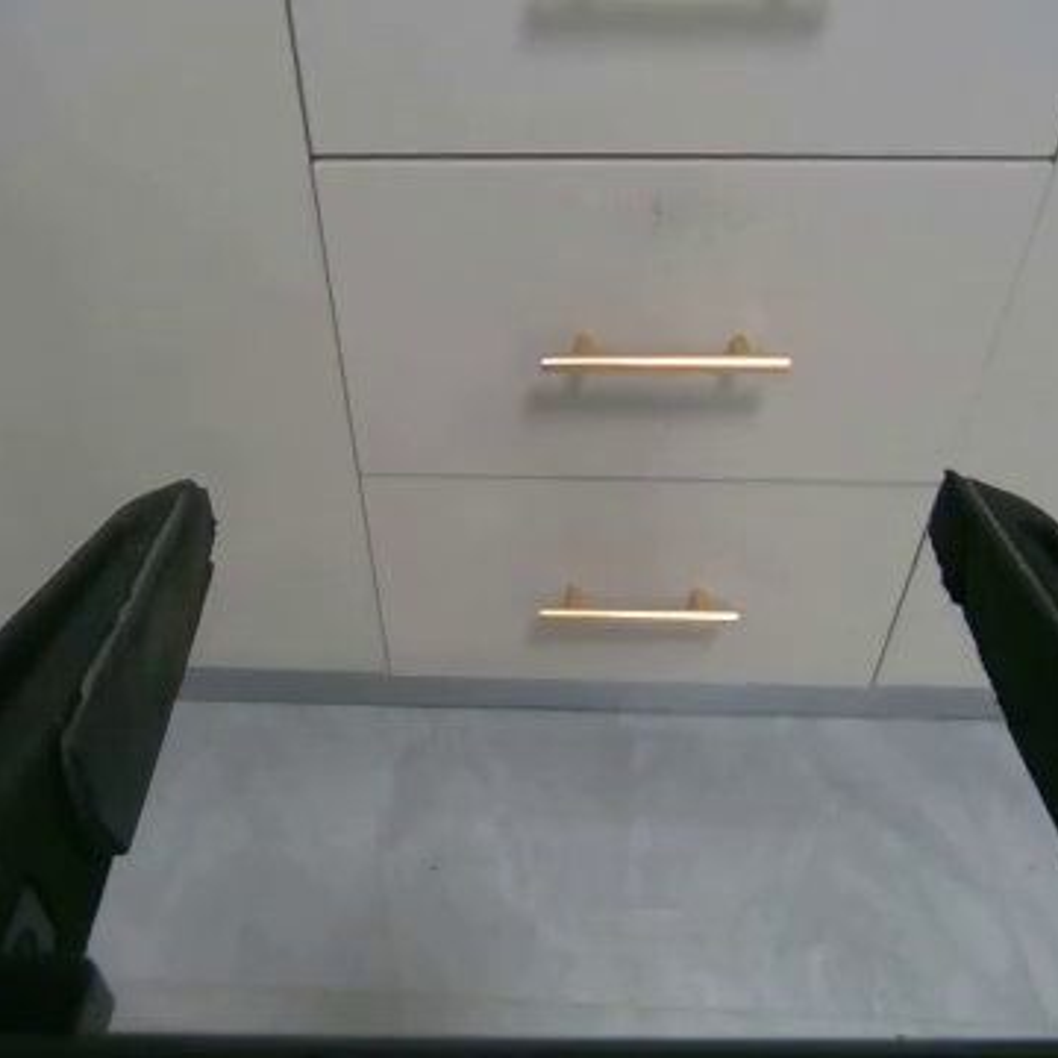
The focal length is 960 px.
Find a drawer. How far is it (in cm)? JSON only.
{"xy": [836, 260], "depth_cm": 56.8}
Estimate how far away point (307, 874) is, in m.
0.771
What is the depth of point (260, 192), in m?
0.542
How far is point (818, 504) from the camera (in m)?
0.701
